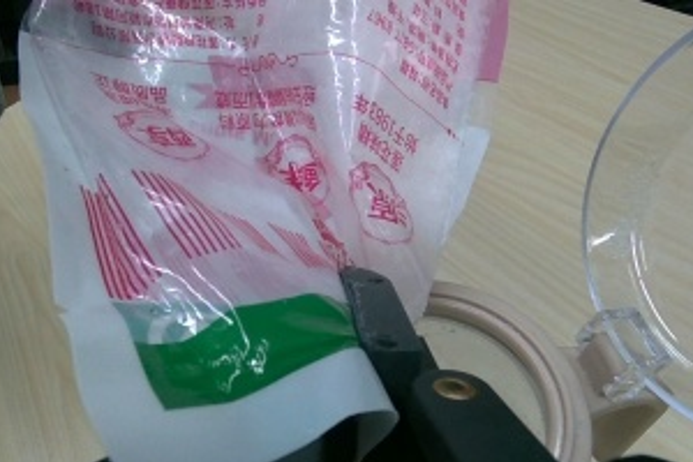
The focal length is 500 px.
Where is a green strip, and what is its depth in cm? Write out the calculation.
Position in the image: (269, 338)
Edge pixels: (143, 365), (354, 337)
Span in the image = sqrt((354 - 143)**2 + (365 - 337)**2) = 213 px
True span ~ 3.3 cm
Distance = focal length * true span / span in the image = 500 * 3.3 / 213 = 7.7 cm
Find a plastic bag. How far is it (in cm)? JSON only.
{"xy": [222, 382], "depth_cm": 7.1}
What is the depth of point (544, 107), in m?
0.351
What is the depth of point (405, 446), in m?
0.077
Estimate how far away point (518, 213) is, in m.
0.293
